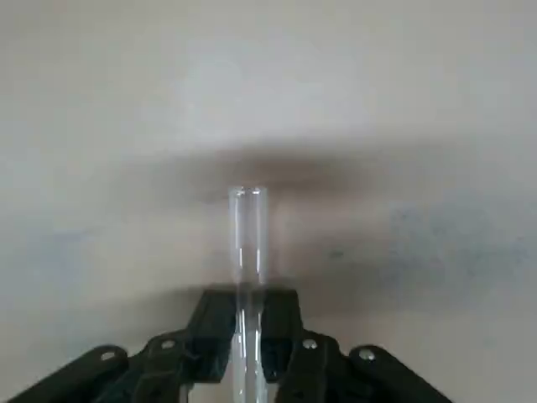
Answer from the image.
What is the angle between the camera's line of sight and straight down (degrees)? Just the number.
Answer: 9
